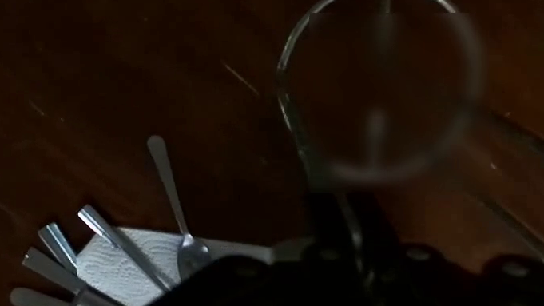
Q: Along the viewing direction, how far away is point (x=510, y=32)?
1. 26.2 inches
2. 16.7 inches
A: 2.
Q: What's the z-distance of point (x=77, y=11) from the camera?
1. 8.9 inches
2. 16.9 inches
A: 2.
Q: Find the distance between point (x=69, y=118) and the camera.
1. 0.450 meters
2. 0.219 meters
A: 1.
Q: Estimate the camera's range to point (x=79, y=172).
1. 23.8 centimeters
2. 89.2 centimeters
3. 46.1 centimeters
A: 3.
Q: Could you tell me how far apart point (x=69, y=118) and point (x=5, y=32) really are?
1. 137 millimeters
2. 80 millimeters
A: 2.
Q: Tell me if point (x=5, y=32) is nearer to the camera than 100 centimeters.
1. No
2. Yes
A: 2.
